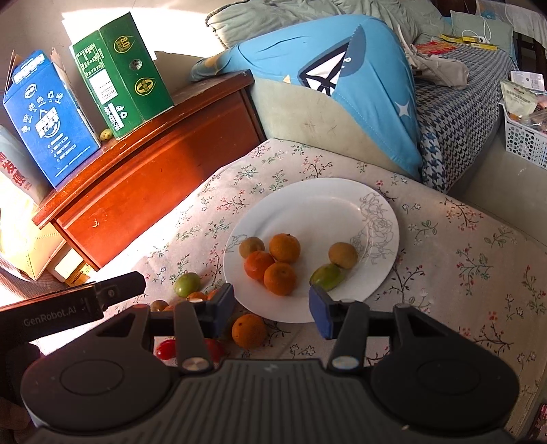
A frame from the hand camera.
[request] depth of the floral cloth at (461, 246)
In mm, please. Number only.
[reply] 209
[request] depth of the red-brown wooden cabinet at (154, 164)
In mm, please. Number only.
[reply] 413
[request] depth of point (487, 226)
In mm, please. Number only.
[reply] 206
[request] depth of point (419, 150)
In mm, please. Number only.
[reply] 308
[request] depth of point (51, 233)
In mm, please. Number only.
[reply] 386
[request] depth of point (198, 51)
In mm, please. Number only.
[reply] 665
